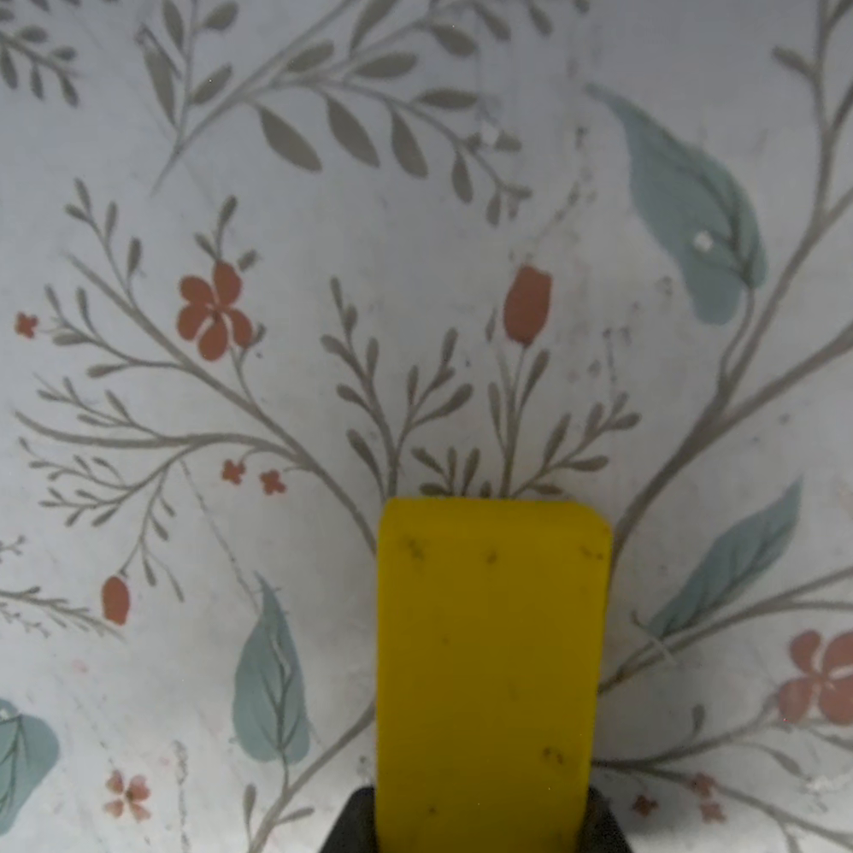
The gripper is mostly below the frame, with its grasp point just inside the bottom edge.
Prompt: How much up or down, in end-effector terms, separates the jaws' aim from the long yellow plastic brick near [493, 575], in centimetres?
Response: 4.8 centimeters up

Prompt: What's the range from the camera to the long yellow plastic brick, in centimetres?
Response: around 7.1 centimeters

